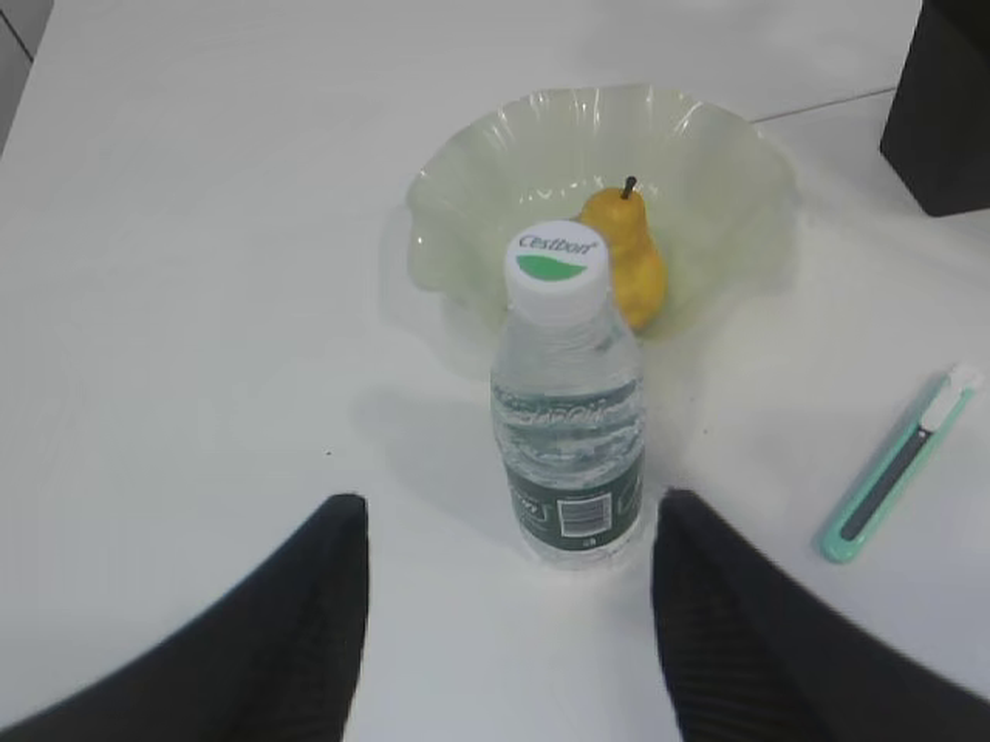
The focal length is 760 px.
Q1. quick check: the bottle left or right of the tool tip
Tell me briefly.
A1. Right, as far as I can tell.

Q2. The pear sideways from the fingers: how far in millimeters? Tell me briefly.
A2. From here, 63 mm right.

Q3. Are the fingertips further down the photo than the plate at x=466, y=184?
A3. Yes.

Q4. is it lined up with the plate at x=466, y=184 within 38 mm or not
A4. yes

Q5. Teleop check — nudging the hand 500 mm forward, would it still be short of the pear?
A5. no

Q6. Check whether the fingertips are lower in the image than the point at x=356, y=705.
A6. No.

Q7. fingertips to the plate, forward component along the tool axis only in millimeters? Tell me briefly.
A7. Roughly 376 mm ahead of the tips.

